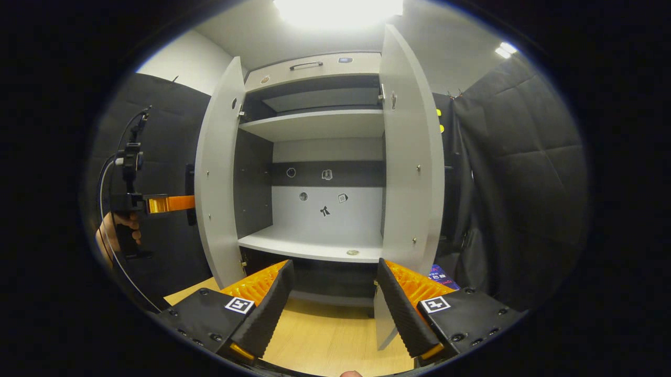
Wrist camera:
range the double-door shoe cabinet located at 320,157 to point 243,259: 0.569 metres
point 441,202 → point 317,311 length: 0.601 metres
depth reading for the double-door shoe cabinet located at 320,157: 0.733 metres
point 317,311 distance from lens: 0.464 metres
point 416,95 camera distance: 0.162 metres
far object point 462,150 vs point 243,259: Point 462,150
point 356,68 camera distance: 0.372 metres
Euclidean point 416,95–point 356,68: 0.355 metres
